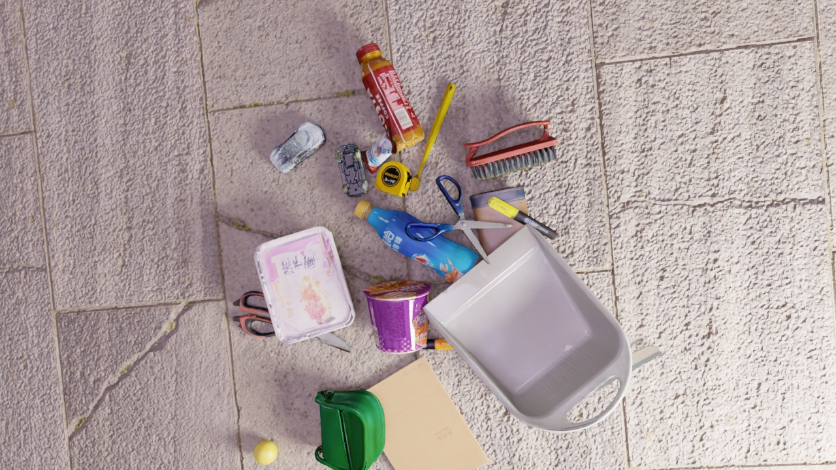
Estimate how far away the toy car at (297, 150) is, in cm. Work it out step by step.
Edge pixels: (274, 167), (320, 127)
Physical span ≈ 10.4 cm
Apparent span = √((320 − 274)² + (167 − 127)²) = 61 px
Focal length ≈ 600 px
Distance from the camera = focal length × physical span / apparent span = 600 × 10.4 / 61 = 102.3 cm
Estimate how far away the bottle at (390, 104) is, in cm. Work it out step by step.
Edge pixels: (365, 45), (410, 147)
Physical span ≈ 18.4 cm
Apparent span = √((410 − 365)² + (147 − 45)²) = 111 px
Distance from the camera = focal length × physical span / apparent span = 600 × 18.4 / 111 = 99.5 cm
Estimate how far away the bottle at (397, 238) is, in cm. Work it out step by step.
Edge pixels: (355, 206), (469, 269)
Physical span ≈ 21.5 cm
Apparent span = √((469 − 355)² + (269 − 206)²) = 130 px
Distance from the camera = focal length × physical span / apparent span = 600 × 21.5 / 130 = 99.2 cm
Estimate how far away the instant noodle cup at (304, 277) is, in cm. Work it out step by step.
Edge pixels: (289, 234), (318, 336)
Physical span ≈ 17.8 cm
Apparent span = √((318 − 289)² + (336 − 234)²) = 106 px
Distance from the camera = focal length × physical span / apparent span = 600 × 17.8 / 106 = 100.8 cm
